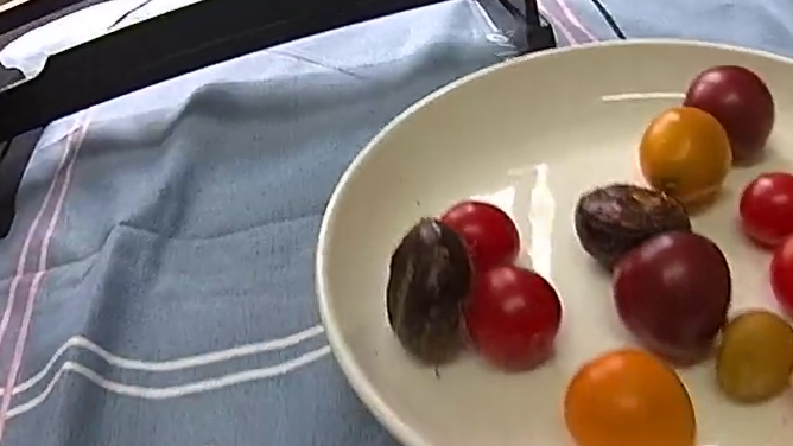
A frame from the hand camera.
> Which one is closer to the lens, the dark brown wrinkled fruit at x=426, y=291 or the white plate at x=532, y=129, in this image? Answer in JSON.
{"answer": "dark brown wrinkled fruit"}
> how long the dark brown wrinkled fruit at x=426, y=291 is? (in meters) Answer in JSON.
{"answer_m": 0.043}
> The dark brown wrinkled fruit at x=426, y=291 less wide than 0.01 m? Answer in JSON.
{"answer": false}
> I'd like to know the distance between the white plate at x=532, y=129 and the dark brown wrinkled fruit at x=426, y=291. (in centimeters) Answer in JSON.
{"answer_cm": 13.4}
